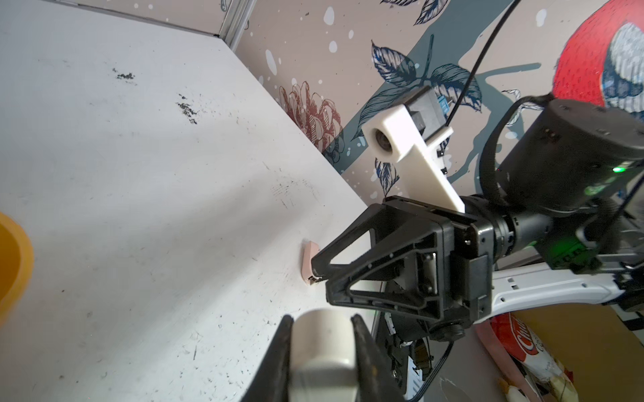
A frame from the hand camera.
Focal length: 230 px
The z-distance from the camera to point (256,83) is 617 millimetres.
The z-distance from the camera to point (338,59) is 579 millimetres.
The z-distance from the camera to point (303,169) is 537 millimetres.
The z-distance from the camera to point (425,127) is 152 millimetres.
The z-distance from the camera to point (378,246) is 153 millimetres.
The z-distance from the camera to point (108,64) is 348 millimetres.
